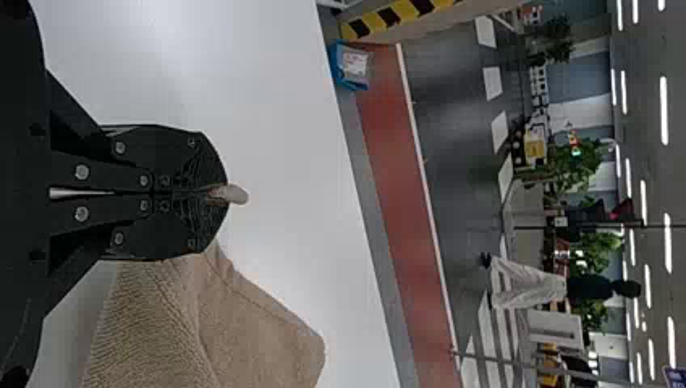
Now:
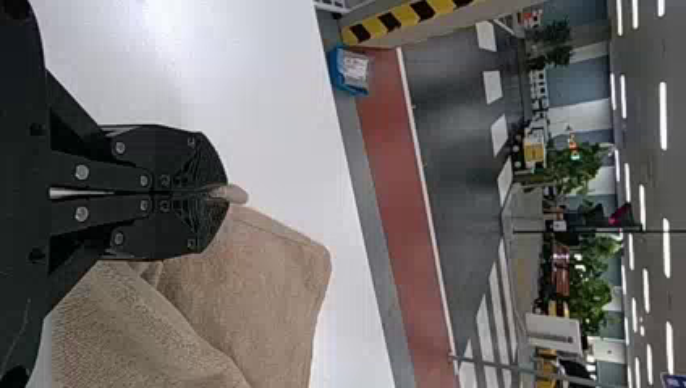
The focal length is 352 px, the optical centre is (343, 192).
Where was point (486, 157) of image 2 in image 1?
[486, 153]
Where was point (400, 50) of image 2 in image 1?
[400, 46]
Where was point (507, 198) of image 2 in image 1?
[507, 194]
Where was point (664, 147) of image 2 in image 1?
[665, 142]
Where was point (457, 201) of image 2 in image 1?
[457, 197]
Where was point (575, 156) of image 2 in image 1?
[575, 151]
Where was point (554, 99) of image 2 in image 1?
[554, 95]
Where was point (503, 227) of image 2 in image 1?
[504, 223]
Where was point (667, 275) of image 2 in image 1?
[668, 270]
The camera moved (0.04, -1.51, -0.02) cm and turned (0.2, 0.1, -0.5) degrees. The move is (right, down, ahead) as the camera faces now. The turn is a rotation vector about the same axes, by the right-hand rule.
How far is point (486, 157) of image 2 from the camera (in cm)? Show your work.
Same point in image 1: (486, 153)
Lens distortion: small
Without the rotation = (486, 153) rotated by (-0.2, -0.1, 0.5) degrees = (486, 156)
Parallax in y = 156 - 157 = -1 px, too small to triangulate
Estimated depth ≈ 551.1 cm
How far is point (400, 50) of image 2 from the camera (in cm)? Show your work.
Same point in image 1: (400, 46)
Lens distortion: small
Without the rotation = (400, 46) rotated by (-0.2, -0.1, 0.5) degrees = (401, 48)
Parallax in y = 48 - 50 = -2 px, too small to triangulate
Estimated depth ≈ 288.6 cm
